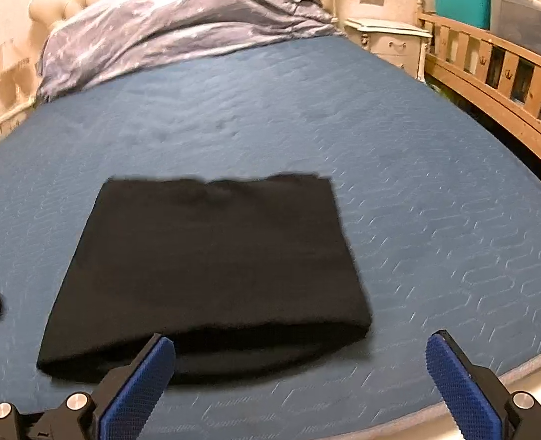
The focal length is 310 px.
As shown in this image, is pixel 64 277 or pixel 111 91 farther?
pixel 111 91

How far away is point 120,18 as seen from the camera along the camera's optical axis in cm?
119.5

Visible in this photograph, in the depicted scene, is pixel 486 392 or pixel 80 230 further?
pixel 80 230

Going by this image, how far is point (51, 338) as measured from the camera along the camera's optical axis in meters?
0.236

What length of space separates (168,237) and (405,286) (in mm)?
241

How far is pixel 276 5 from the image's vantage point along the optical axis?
4.299 ft

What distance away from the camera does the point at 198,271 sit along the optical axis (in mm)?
275

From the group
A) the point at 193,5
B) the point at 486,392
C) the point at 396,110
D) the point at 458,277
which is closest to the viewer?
the point at 486,392

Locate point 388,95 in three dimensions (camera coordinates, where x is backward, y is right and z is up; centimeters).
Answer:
(-62.4, 25.8, 28.9)

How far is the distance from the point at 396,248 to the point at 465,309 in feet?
0.314

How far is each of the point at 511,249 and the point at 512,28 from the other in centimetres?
159.4

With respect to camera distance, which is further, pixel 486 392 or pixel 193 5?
pixel 193 5

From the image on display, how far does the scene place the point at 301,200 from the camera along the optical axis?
0.342 meters

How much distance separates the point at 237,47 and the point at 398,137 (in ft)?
3.502

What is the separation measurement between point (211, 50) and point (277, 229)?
124.8 cm

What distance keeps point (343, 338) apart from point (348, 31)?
7.069ft

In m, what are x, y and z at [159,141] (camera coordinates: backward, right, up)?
(-0.547, -0.211, 0.151)

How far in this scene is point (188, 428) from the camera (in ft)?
0.606

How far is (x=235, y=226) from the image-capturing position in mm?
315

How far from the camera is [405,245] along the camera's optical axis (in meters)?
0.296

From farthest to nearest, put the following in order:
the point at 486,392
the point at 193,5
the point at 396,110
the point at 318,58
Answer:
the point at 193,5 > the point at 318,58 > the point at 396,110 > the point at 486,392

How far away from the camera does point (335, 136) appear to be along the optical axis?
0.482 metres

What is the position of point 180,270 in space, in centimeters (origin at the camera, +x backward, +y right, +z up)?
(-27.9, -8.5, -4.6)
